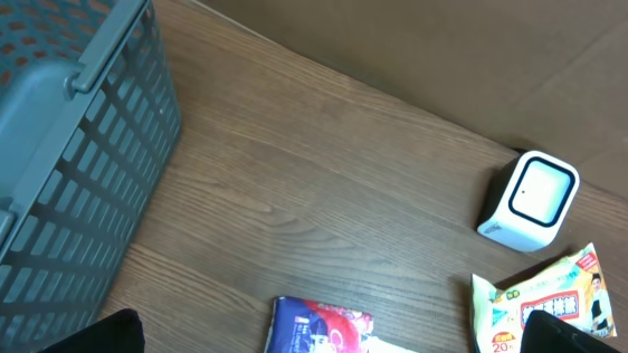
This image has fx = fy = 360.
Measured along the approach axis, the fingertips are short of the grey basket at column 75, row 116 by 0.180 m.
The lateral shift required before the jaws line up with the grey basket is 0.174 m to the left.
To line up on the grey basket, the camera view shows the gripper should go up.
